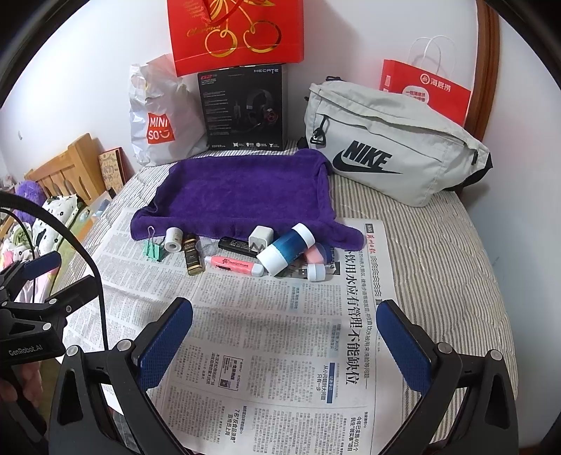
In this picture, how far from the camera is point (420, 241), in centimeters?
About 32.8 centimeters from the camera.
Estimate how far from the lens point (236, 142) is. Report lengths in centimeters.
Depth: 53.0 centimeters.
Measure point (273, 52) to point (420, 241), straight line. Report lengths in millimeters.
I'd say 483 millimeters.
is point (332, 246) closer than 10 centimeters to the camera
No.
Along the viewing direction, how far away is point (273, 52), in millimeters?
Maybe 336 millimeters.
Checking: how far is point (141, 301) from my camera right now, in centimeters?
It's about 25.2 centimeters away.
